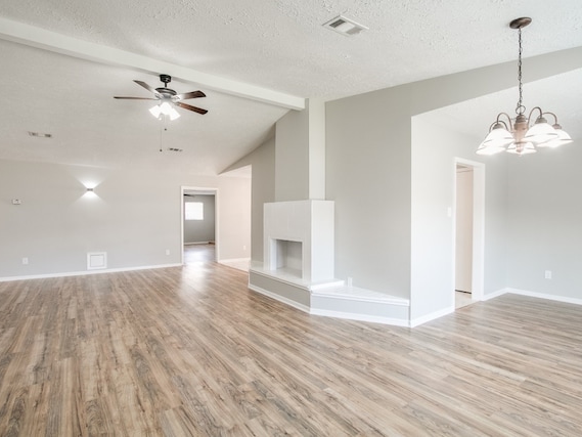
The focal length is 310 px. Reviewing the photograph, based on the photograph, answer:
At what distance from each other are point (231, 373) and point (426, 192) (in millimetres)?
2998

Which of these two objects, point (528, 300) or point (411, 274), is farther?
point (528, 300)

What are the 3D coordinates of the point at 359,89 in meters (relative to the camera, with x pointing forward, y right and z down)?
(4.06, 0.89, -1.68)

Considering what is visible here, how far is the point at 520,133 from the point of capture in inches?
93.2

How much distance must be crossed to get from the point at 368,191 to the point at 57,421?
3.73m

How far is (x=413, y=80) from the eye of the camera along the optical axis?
11.9ft

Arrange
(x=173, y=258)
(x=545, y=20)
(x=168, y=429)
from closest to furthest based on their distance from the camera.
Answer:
(x=168, y=429), (x=545, y=20), (x=173, y=258)

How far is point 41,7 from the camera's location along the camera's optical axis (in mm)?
2497

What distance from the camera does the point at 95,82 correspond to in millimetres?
3821

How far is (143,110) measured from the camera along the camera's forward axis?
15.3ft

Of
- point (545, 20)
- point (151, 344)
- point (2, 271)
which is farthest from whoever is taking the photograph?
point (2, 271)

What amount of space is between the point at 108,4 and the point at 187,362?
3064 mm

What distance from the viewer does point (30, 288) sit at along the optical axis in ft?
18.4

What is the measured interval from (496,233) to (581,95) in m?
2.49

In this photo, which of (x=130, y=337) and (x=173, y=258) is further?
(x=173, y=258)

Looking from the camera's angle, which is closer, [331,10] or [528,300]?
[331,10]

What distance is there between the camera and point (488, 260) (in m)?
4.94

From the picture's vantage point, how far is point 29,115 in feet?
14.8

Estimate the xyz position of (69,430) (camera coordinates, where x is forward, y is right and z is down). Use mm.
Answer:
(1901, -1373, 1309)

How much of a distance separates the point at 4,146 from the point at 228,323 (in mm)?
5415

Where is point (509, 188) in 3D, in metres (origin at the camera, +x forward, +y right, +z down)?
(5.26, 3.68, -0.50)

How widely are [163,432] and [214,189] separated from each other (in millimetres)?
7162

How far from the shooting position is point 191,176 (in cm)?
822
